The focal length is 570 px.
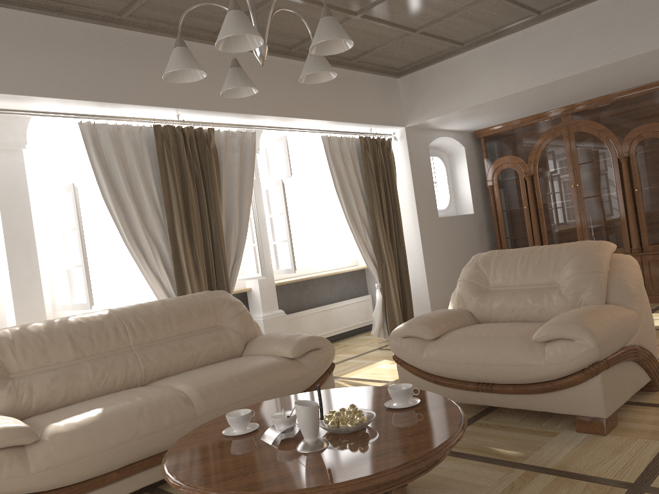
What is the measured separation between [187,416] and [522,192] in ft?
17.8

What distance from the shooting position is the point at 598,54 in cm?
494

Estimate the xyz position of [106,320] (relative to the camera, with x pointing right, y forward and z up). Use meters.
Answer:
(-1.30, 3.32, -0.43)

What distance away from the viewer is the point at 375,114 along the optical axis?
239 inches

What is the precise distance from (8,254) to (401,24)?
3596 mm

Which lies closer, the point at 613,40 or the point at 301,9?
the point at 301,9

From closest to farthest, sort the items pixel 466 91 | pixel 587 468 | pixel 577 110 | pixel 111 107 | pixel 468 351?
pixel 587 468 < pixel 468 351 < pixel 111 107 < pixel 466 91 < pixel 577 110

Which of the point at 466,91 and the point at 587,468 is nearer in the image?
the point at 587,468

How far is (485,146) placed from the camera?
24.1ft

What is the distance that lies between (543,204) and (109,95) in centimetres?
505

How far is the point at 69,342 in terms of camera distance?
10.2ft

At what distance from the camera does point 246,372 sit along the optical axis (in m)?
3.19

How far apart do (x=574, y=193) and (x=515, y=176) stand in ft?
2.51

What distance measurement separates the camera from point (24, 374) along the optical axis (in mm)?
2905

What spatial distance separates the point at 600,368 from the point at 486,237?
485 cm

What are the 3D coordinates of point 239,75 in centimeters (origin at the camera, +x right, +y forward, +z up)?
(-39, 245, 74)

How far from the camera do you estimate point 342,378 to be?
468 cm

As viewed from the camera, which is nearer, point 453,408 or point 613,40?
point 453,408

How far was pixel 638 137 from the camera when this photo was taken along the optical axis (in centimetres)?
608

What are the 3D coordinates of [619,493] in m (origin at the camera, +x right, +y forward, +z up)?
(1.10, 2.17, -0.94)

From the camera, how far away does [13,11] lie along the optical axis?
3615mm

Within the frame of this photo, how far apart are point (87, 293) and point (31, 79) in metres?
1.48

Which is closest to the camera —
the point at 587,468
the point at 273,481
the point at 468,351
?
the point at 273,481
